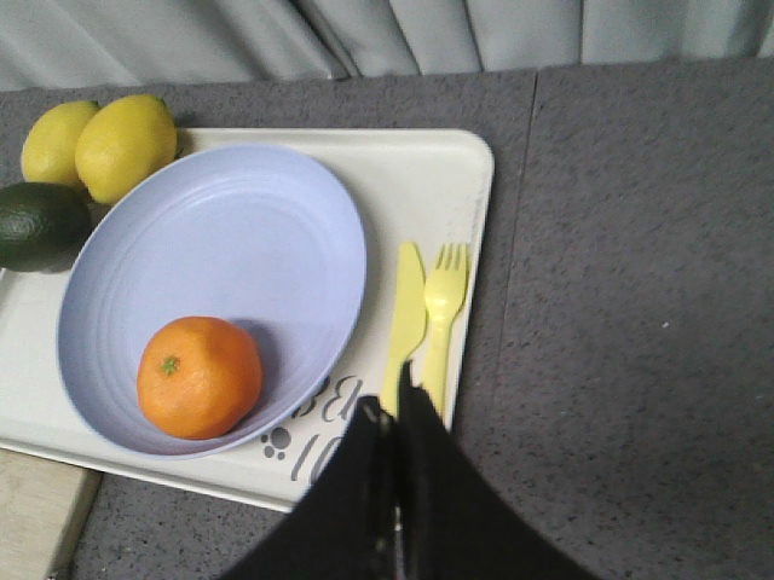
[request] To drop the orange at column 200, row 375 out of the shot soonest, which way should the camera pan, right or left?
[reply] right
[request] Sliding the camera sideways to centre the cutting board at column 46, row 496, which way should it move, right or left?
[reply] left
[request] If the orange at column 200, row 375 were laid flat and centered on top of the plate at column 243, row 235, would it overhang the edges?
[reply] no
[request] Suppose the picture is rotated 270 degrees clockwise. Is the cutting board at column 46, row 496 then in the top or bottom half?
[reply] bottom
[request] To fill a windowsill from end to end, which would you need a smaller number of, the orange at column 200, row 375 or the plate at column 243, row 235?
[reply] the plate
